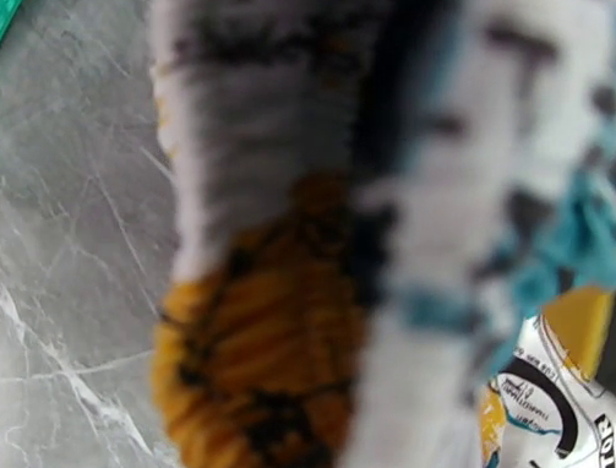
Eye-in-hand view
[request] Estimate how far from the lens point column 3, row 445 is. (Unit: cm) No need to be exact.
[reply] 20cm
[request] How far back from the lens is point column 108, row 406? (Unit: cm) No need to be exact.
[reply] 21cm
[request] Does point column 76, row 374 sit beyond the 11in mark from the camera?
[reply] no
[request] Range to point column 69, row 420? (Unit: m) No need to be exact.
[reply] 0.20m
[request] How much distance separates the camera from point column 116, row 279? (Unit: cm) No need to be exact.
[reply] 21cm
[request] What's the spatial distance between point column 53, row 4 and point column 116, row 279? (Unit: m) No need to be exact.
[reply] 0.14m
